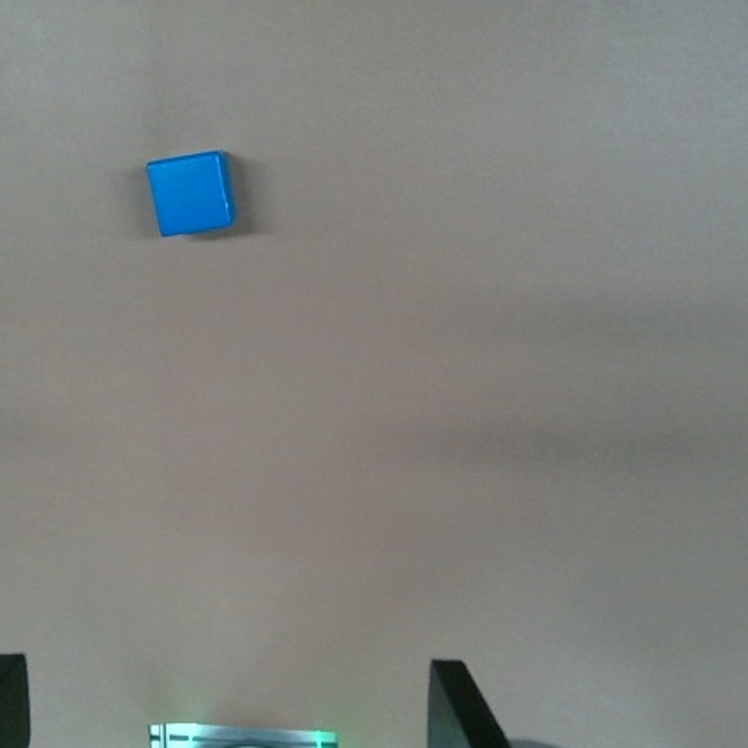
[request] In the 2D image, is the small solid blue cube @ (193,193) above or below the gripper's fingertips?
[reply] The small solid blue cube @ (193,193) appears above the gripper's fingertips in the 2D image.
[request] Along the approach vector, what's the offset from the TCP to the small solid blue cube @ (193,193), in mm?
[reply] 319 millimetres ahead.
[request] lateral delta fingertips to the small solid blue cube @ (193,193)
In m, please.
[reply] Around 0.046 metres to the left.
